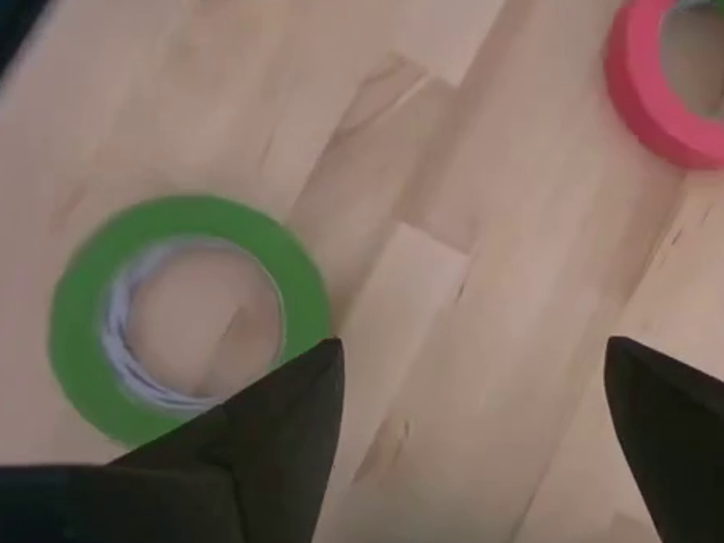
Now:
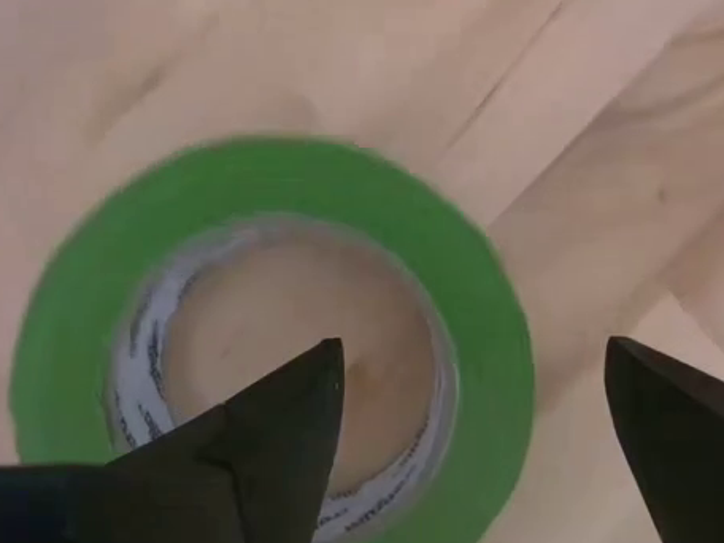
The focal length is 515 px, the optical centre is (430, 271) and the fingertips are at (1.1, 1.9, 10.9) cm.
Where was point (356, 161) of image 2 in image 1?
[206, 201]
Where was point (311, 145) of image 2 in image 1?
[178, 197]
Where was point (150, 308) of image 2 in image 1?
[112, 310]
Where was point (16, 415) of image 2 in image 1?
[60, 378]
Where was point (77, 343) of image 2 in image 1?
[79, 334]
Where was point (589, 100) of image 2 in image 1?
[325, 129]
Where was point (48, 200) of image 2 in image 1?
[39, 271]
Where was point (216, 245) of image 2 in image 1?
[140, 267]
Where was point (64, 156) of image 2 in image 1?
[42, 244]
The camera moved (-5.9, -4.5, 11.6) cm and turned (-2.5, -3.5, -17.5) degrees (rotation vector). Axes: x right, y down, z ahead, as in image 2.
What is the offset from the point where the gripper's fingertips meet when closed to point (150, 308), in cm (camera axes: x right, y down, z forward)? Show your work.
In image 1: (112, 310)
Lens distortion: small
Corrected for the turn = (112, 310) rotated by (2.5, 3.5, 17.5) degrees = (159, 197)
Shift in y = 197 - 308 = -111 px
Pixels from centre = 197 - 271 = -74 px
Depth = (focal length * move down - pixels from centre * move ahead) / shift = (515 * (-4.5) - (-74) * 11.6) / (-111) = (-2317.5 - (-858.4)) / (-111) = -1459.1 / (-111) = 13.1 cm
Right of the camera = (x - centre x) * depth / focal length = (150 - 430) * 13.1 / 515 = -7.1 cm
Down from the camera = (y - centre y) * depth / focal length = (308 - 271) * 13.1 / 515 = 0.9 cm
From the fingertips = (right, down, depth) - fingertips = (-7.1, 0.9, 13.1) - (1.1, 1.9, 10.9) = (-8.2, -1.0, 2.2) cm
Between the fingers? no
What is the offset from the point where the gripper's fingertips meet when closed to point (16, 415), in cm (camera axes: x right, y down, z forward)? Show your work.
In image 1: (60, 378)
Lens distortion: small
Corrected for the turn = (60, 378) rotated by (2.5, 3.5, 17.5) degrees = (96, 245)
Shift in y = 245 - 415 = -170 px
Pixels from centre = 245 - 271 = -26 px
Depth = (focal length * move down - pixels from centre * move ahead) / shift = (515 * (-4.5) - (-26) * 11.6) / (-170) = (-2317.5 - (-301.6)) / (-170) = -2015.9 / (-170) = 11.9 cm
Right of the camera ~ -9.7 cm
Down from the camera ~ 3.4 cm
From the fingertips = (right, down, depth) - fingertips = (-9.7, 3.4, 11.9) - (1.1, 1.9, 10.9) = (-10.8, 1.5, 1.0) cm
Between the fingers? no
